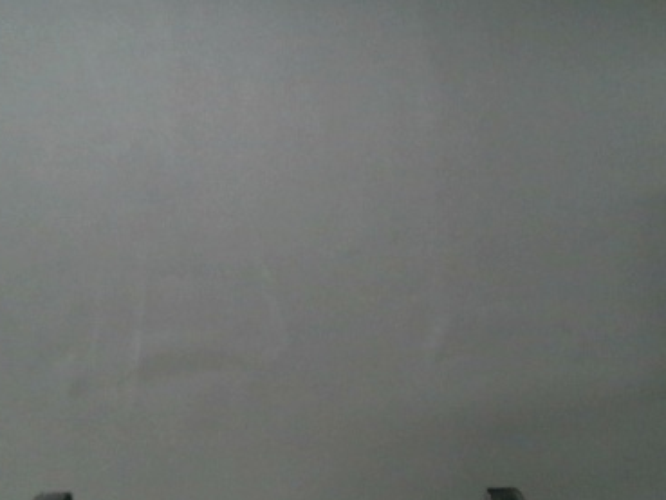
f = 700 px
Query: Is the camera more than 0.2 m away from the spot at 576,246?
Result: yes
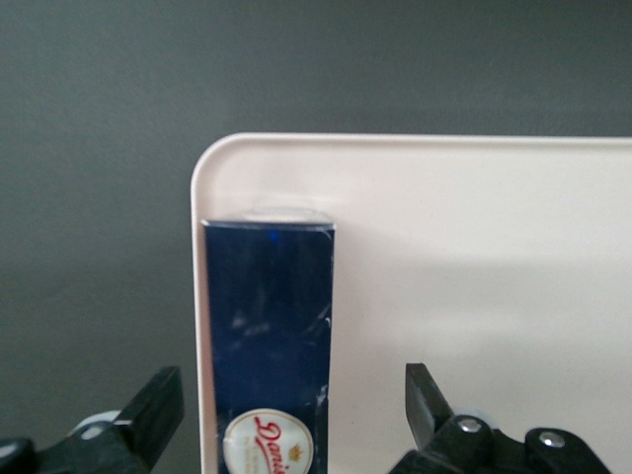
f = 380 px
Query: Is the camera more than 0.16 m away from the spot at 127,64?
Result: yes
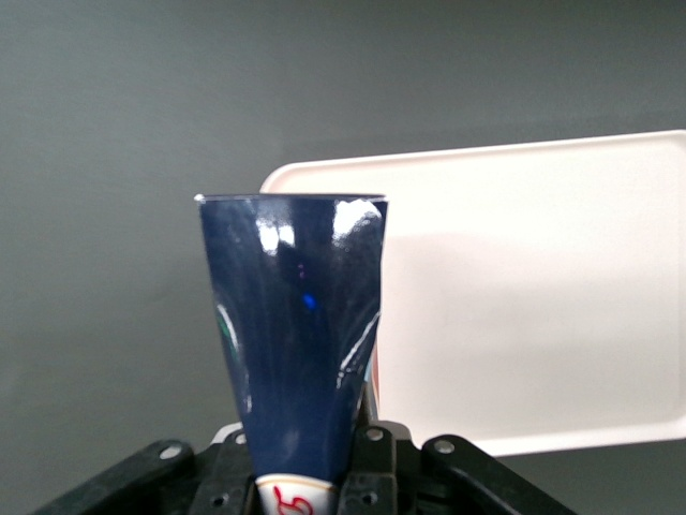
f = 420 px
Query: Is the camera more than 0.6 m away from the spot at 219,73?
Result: no
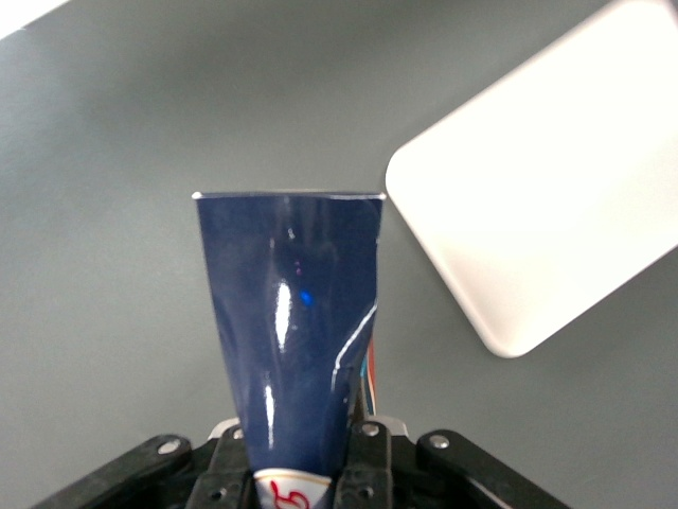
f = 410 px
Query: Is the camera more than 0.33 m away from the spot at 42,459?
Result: yes
